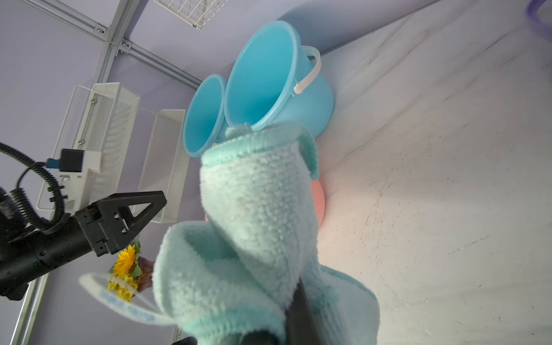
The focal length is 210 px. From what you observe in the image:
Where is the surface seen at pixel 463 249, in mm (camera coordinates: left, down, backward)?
(-266, 101, -296)

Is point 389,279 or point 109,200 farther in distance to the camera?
point 389,279

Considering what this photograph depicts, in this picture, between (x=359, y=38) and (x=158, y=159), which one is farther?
(x=158, y=159)

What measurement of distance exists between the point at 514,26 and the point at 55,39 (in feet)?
3.245

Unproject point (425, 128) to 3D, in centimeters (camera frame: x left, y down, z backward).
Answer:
(-25.7, -7.1, -35.3)

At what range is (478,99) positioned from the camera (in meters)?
0.310

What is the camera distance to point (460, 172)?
1.024ft

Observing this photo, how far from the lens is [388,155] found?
0.388 m

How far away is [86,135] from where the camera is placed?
1.889 feet

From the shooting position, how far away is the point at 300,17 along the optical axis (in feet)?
1.550

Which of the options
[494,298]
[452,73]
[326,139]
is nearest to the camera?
[494,298]

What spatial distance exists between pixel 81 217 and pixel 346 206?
0.420 meters

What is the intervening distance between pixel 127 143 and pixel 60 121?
0.192 meters

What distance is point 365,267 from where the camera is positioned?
38.2 cm

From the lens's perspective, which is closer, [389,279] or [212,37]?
[389,279]

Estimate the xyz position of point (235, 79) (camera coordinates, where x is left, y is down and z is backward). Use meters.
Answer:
(0.096, -0.206, -0.492)

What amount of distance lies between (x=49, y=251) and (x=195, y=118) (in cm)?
45.0

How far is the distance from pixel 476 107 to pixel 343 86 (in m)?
0.245

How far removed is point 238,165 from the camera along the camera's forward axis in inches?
2.70

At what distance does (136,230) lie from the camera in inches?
11.95

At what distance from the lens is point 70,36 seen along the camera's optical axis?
0.580m

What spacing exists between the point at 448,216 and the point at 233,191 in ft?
1.216

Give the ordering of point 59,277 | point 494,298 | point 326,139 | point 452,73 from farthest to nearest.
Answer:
point 59,277 > point 326,139 > point 452,73 > point 494,298
